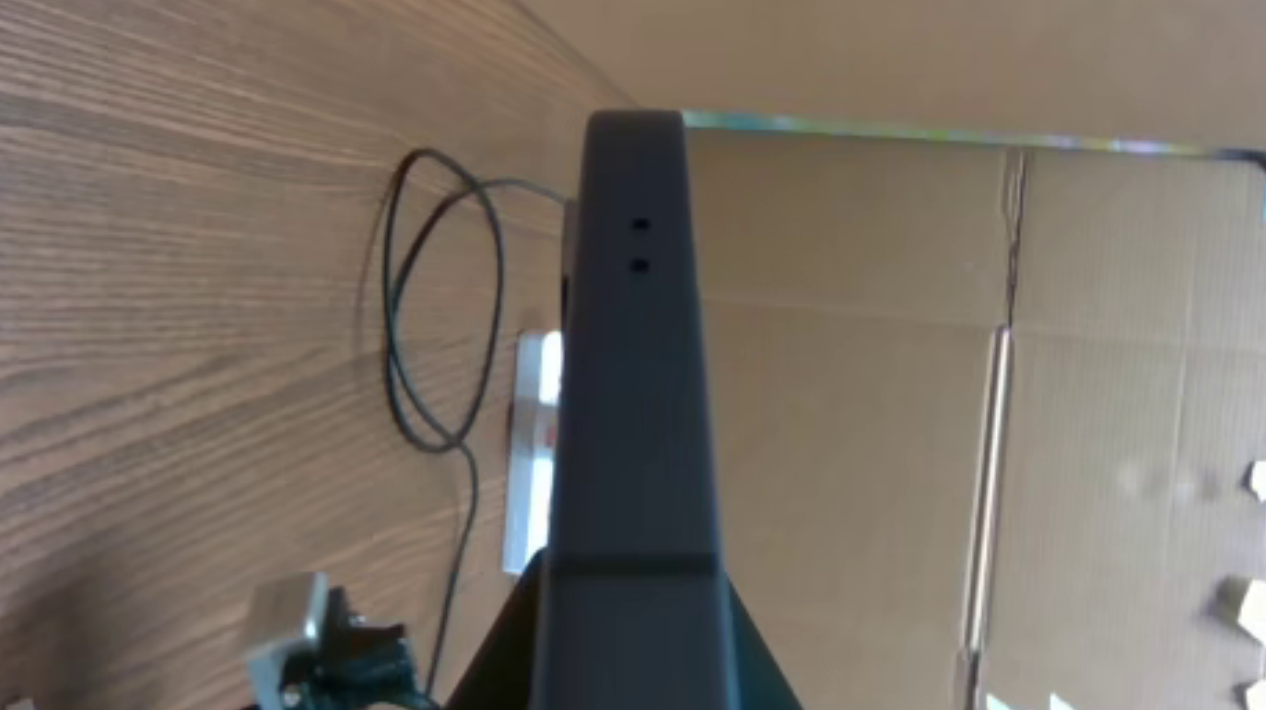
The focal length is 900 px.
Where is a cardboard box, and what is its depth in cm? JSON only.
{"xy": [985, 551], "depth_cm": 106.2}
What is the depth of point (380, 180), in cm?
52.3
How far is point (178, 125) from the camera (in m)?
0.367
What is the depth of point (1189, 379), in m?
1.017
